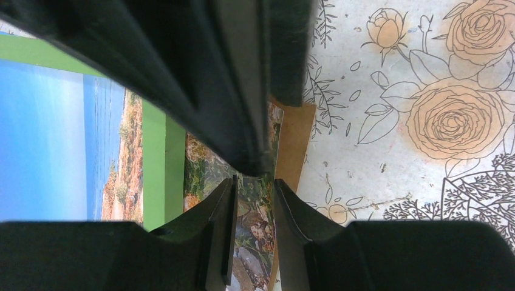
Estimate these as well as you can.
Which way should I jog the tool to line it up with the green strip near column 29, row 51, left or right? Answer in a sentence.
For the green strip near column 29, row 51, it's left.
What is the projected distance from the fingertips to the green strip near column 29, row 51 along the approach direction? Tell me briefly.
Roughly 12.3 centimetres ahead of the tips.
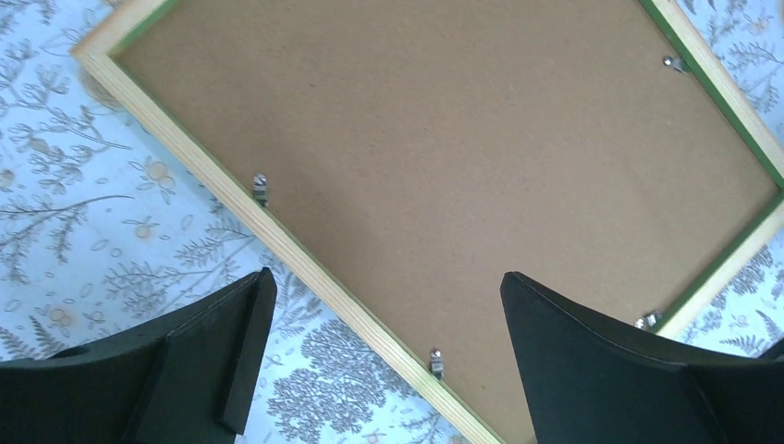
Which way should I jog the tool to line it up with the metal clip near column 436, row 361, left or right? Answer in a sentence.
For the metal clip near column 436, row 361, it's right.
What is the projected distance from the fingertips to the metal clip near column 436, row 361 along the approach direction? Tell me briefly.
Roughly 3.3 centimetres ahead of the tips.
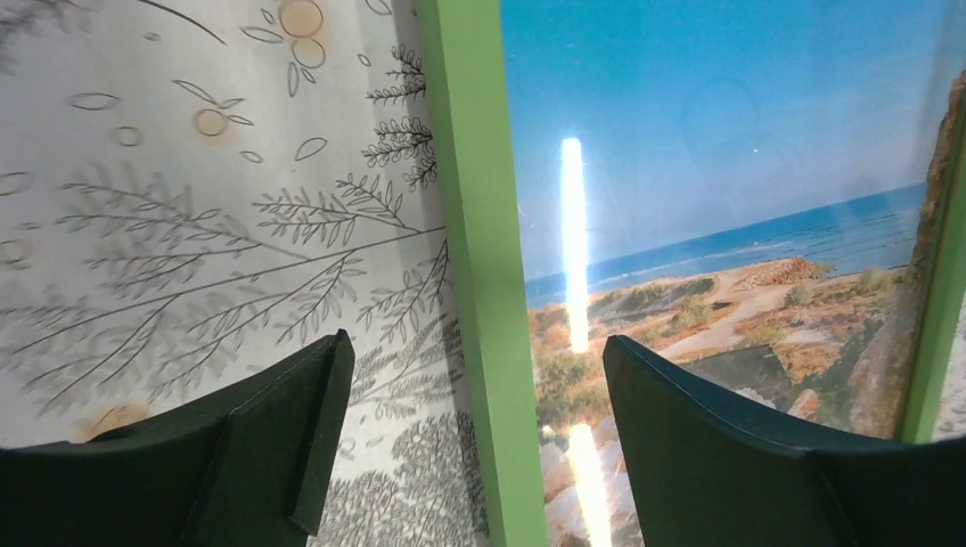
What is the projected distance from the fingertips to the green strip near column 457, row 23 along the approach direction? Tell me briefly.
Roughly 7.1 centimetres ahead of the tips.
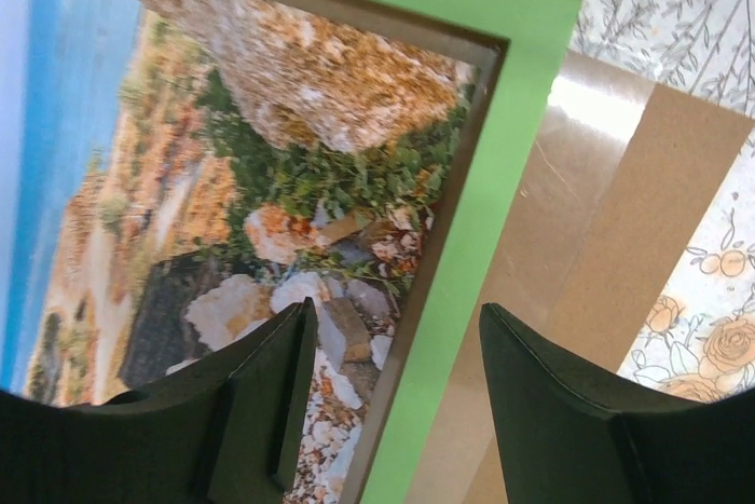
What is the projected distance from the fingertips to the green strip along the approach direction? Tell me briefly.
Roughly 9.1 centimetres ahead of the tips.
